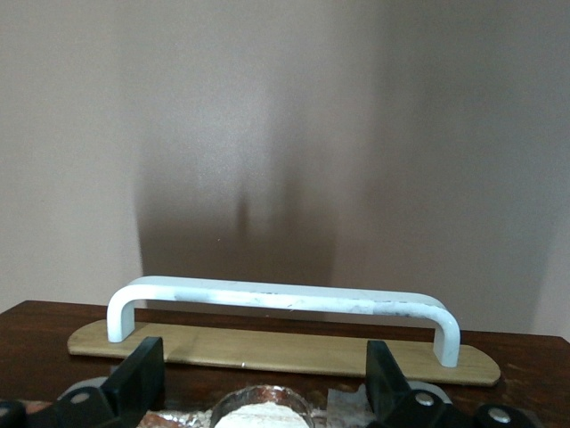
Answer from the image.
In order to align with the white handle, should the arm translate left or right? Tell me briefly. Should be left.
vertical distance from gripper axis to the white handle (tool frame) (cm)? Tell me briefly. About 3 cm up.
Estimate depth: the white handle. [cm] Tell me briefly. The camera is 16 cm from the white handle.
